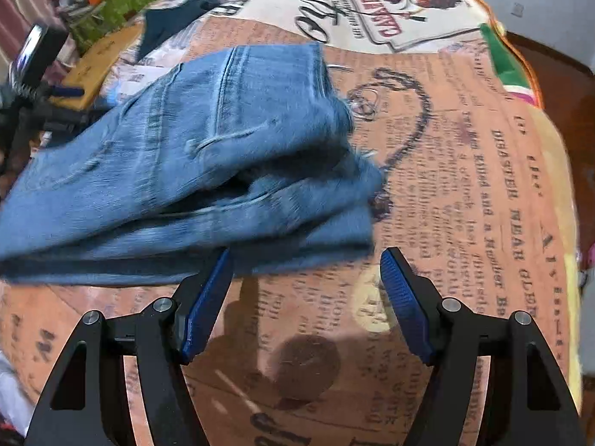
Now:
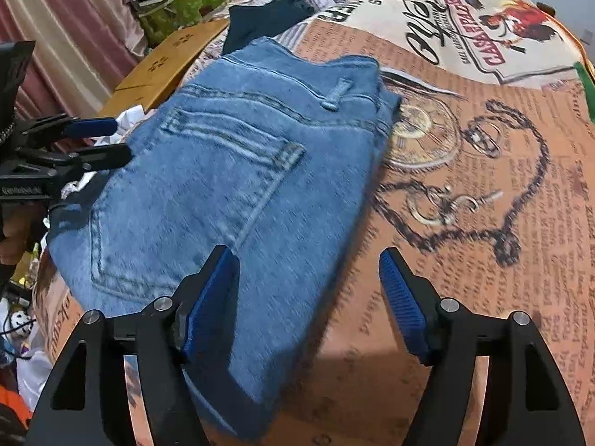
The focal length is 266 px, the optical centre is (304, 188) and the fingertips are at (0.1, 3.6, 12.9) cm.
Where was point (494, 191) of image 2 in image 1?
[366, 151]
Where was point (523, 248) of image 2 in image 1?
[397, 203]
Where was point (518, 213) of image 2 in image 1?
[392, 169]
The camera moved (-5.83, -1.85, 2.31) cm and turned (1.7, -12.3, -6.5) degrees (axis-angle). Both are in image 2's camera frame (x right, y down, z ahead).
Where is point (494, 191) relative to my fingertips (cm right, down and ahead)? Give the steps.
Match in image 1: (366, 151)
Lens distortion: too large to triangulate
Depth ≈ 18.0 cm
Right of the camera ≈ 15.9 cm
Down from the camera ≈ 0.3 cm
Offset = (right, down, depth) - fingertips = (15.9, 0.3, 18.0) - (0.1, 3.6, 12.9) = (15.8, -3.3, 5.1) cm
Would closing now pinch that exact spot? no
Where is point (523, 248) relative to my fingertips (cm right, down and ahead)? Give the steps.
Match in image 1: (397, 203)
Lens distortion: too large to triangulate
Depth ≈ 13.9 cm
Right of the camera ≈ 15.9 cm
Down from the camera ≈ 4.4 cm
Offset = (right, down, depth) - fingertips = (15.9, 4.4, 13.9) - (0.1, 3.6, 12.9) = (15.8, 0.8, 1.0) cm
Would closing now pinch that exact spot? no
